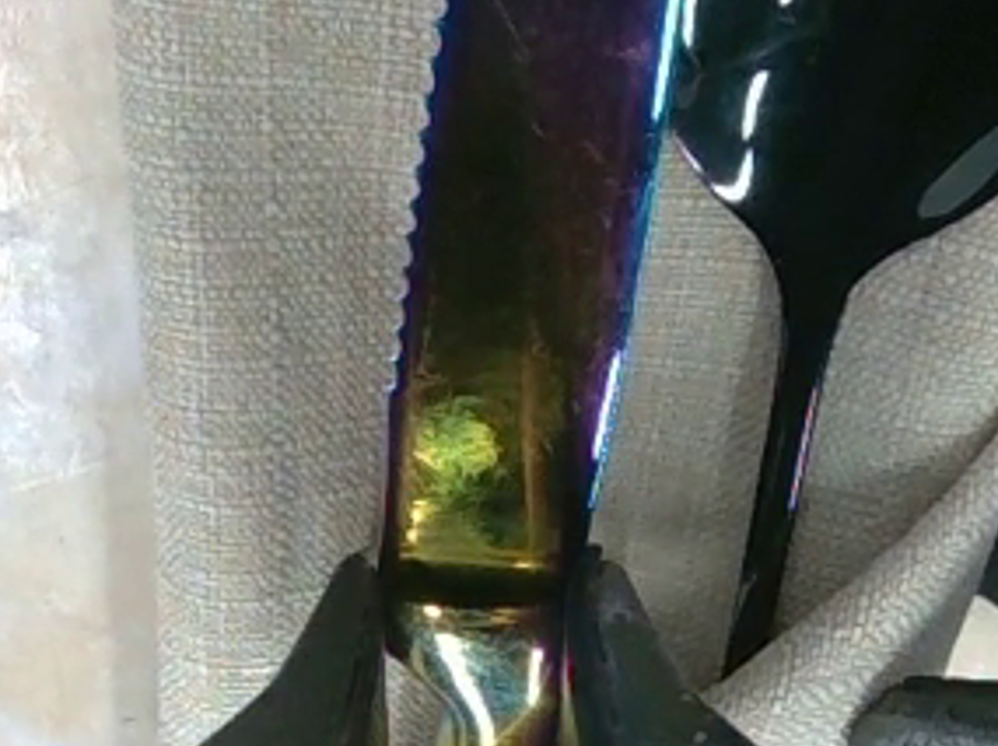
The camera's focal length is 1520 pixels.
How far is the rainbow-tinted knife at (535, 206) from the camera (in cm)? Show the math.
True size ≈ 1.9 cm
Opposite edges: (423, 189), (644, 223)
Size in the image = √((644 − 423)² + (223 − 189)²) = 224 px
Depth = focal length × true size ÷ size in the image = 1520 × 1.9 ÷ 224 = 12.9 cm
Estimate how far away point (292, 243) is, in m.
0.144
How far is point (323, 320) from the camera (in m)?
0.147
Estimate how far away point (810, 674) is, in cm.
14.7
